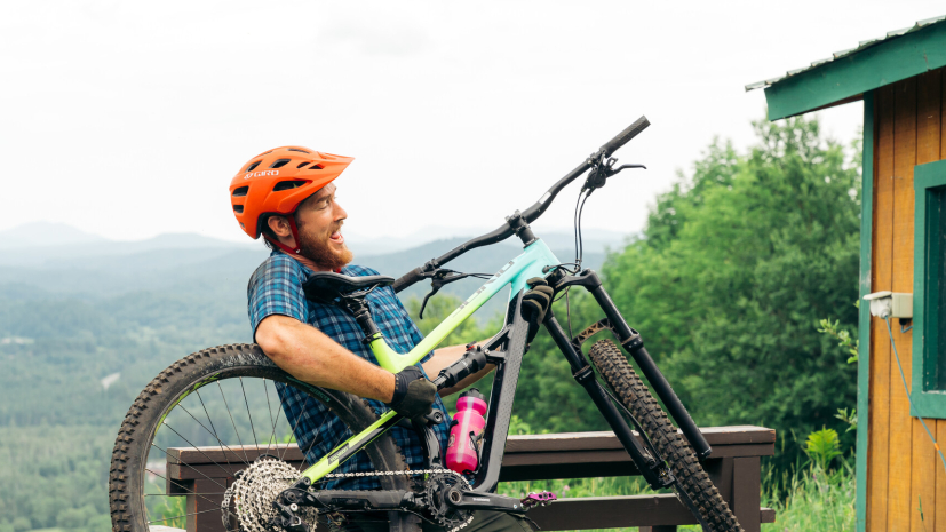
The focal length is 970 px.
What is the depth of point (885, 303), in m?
5.281
